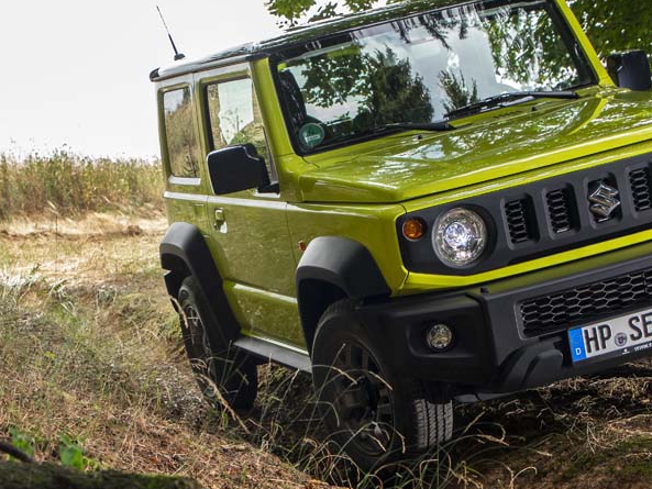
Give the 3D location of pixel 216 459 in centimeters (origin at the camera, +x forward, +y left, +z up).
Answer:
(503, 46, -91)

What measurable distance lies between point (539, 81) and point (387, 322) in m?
1.97

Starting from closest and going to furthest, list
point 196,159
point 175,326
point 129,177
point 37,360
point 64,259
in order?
point 37,360, point 196,159, point 175,326, point 64,259, point 129,177

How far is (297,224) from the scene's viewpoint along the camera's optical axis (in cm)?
569

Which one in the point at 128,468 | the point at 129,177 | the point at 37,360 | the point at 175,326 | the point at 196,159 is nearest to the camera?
the point at 128,468

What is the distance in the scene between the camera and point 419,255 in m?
4.79

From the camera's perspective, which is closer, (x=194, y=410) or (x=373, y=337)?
(x=373, y=337)

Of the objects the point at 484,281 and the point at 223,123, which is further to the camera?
the point at 223,123

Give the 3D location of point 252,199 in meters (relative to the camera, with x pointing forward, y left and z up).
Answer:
(6.26, 0.39, 0.24)

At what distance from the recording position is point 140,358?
7.25 m

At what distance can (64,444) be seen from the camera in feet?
14.1

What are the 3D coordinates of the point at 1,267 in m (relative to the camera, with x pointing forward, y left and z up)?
(10.89, 2.93, -0.21)

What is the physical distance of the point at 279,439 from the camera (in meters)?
6.76

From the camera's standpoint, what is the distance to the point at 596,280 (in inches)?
189

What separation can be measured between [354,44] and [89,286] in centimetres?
702

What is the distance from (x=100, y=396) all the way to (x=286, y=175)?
4.63 ft

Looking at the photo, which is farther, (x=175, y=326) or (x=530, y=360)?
(x=175, y=326)

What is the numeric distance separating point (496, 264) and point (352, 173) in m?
0.82

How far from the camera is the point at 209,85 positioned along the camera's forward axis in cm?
678

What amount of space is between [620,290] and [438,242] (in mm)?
822

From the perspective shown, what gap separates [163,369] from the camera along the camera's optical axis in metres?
7.44

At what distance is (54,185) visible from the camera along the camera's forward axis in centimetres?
1781

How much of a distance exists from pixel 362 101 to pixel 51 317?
3512mm
